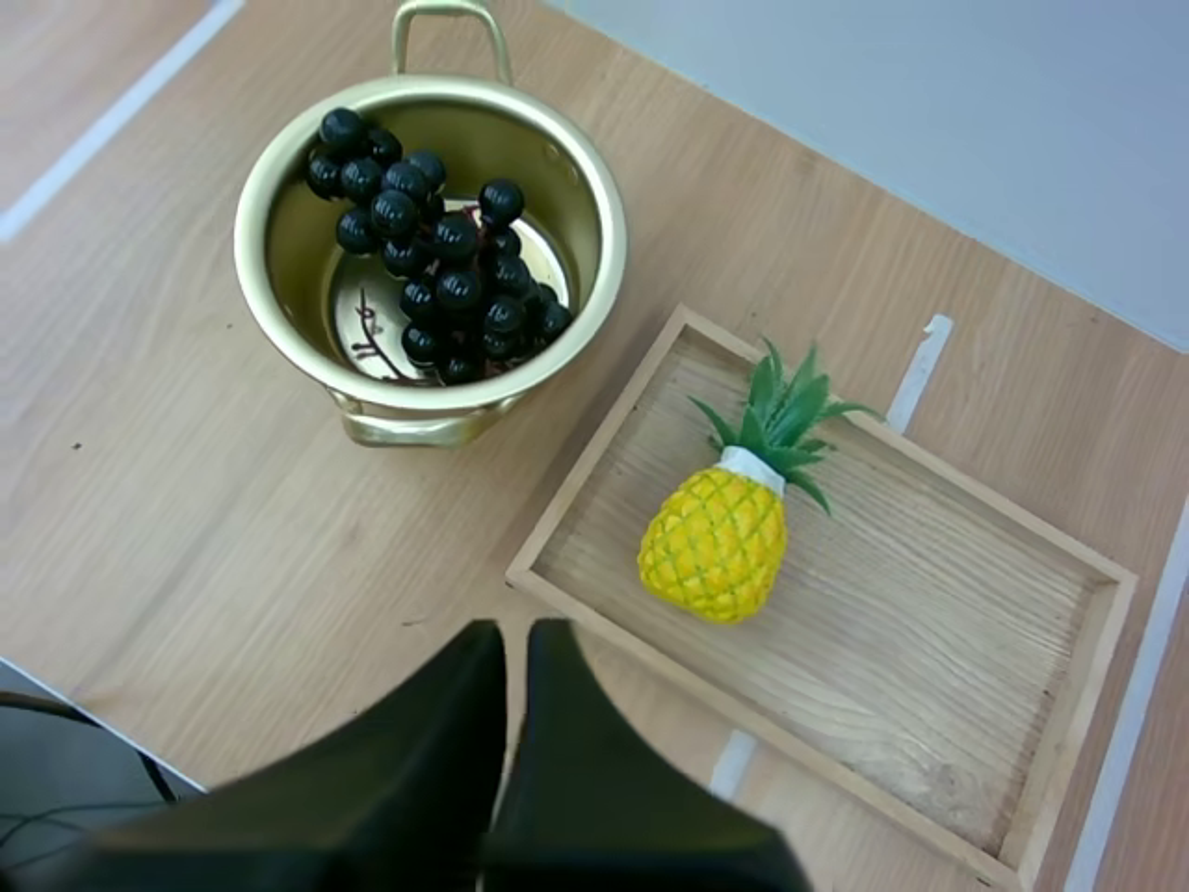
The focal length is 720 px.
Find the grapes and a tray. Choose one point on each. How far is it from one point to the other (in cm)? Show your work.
Grapes: at (424, 244), depth ≈ 31.6 cm
Tray: at (929, 634), depth ≈ 34.7 cm
Difference in the image plane ≈ 29.7 cm
Depth difference = 34.7 − 31.6 = 3.1 cm
Straight-line distance = √(difference in the image plane² + depth difference²) = √(29.7² + 3.1²) = 29.9 cm
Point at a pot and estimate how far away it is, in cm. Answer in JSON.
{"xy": [285, 261], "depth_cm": 32.8}
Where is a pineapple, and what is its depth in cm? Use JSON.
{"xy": [716, 539], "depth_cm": 28.9}
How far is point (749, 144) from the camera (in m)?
0.427
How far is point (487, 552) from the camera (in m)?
0.346
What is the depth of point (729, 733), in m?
0.334
